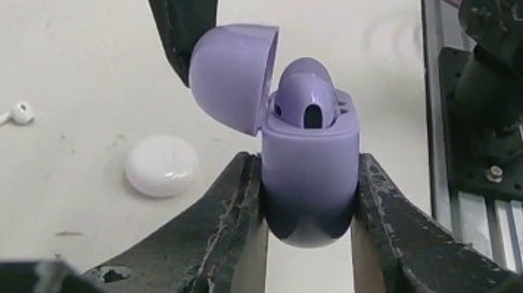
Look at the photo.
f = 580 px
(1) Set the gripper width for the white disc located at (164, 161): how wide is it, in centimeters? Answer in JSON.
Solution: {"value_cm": 4.6}
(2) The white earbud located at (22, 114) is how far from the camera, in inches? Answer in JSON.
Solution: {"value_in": 16.1}
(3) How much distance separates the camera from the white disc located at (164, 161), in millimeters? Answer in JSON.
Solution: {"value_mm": 389}
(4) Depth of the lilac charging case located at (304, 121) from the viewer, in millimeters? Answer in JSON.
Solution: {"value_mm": 115}
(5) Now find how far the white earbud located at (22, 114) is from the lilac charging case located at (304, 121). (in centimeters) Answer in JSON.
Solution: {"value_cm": 35.7}
